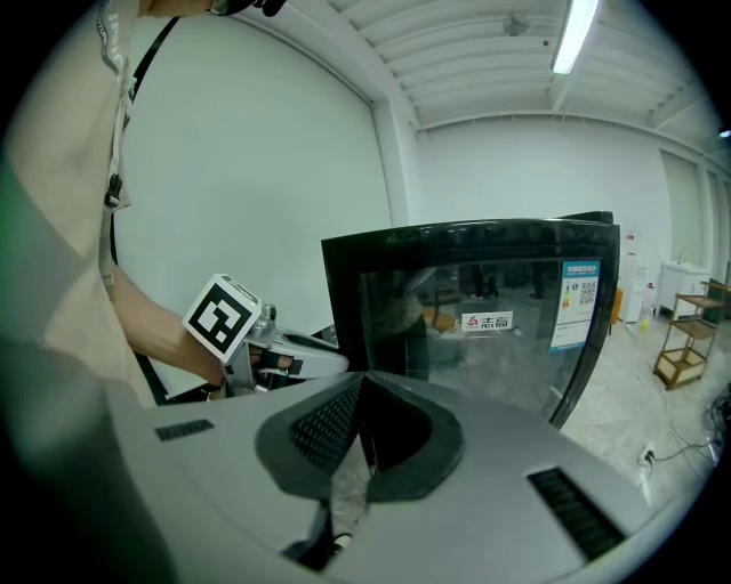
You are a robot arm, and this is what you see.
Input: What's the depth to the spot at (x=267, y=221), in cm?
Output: 66.2cm.
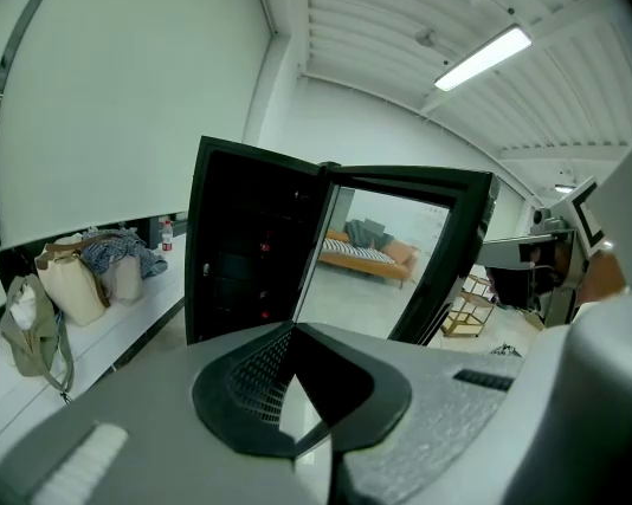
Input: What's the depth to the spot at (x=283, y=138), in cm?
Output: 234.8cm.
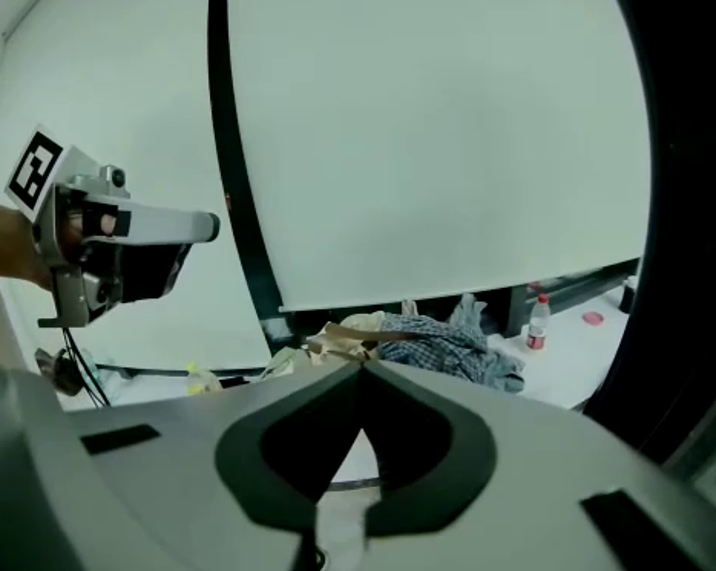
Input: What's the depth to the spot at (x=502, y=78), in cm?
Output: 42.2cm.
